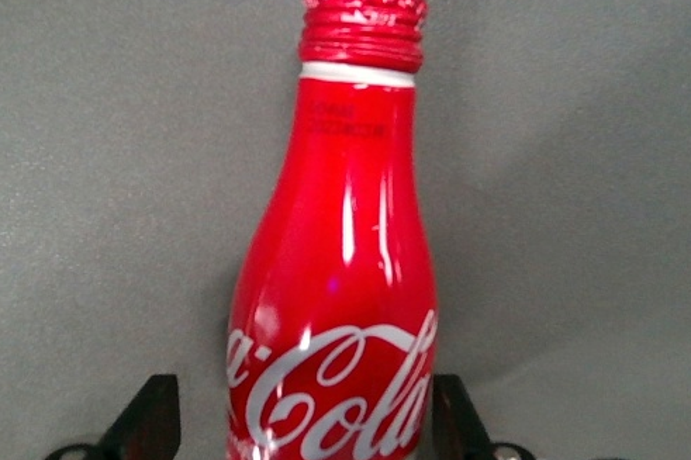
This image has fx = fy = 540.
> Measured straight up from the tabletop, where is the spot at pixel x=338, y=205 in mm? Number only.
39
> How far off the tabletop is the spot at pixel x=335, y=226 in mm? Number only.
41
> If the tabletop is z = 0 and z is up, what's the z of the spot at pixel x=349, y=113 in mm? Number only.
35
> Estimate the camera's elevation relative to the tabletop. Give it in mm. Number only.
152
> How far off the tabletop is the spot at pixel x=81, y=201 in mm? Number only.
0
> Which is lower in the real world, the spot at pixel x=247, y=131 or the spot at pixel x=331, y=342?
spot at pixel x=247, y=131
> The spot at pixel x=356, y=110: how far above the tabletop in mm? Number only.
34
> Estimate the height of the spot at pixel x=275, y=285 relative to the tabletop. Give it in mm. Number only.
42
